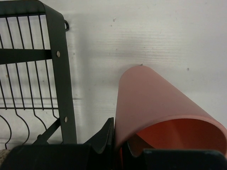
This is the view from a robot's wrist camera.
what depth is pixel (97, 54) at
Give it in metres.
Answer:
0.236
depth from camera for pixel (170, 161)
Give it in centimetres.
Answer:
3.1
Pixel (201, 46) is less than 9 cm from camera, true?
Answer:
No
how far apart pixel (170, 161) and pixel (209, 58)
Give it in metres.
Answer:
0.254
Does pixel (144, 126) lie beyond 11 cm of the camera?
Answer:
No
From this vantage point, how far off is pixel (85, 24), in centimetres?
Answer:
22.0
